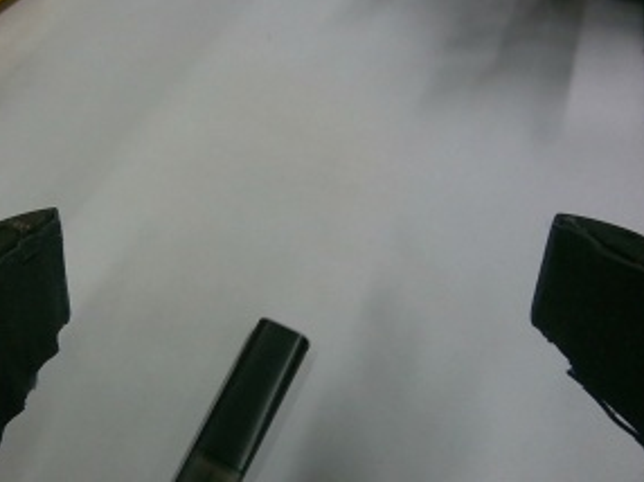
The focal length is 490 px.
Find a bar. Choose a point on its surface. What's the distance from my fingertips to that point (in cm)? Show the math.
Where the fingertips would meet: at (296, 244), depth ≈ 11.4 cm
Bar: at (244, 397), depth ≈ 14.8 cm
Forward = object depth - fingertip depth = 14.8 - 11.4 = 3.4 cm
Right of the fingertips ≈ -1.3 cm
Down from the fingertips ≈ 4.9 cm
Straight-line distance = sqrt(forward^2 + right^2 + down^2) = sqrt(3.4^2 + (-1.3)^2 + 4.9^2) = 6.1 cm
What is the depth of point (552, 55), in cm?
27.1
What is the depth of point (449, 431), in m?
0.151
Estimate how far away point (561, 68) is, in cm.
26.3
